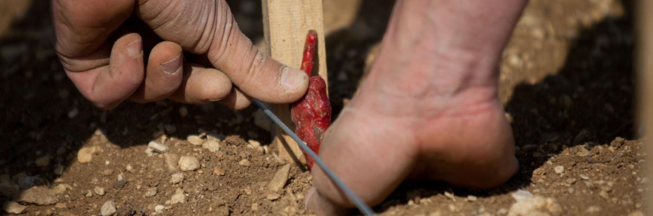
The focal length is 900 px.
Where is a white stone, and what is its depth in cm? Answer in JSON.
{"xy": [39, 196], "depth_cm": 65.2}
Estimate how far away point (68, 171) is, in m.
0.70
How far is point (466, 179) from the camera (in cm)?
58.1
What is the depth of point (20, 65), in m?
0.86
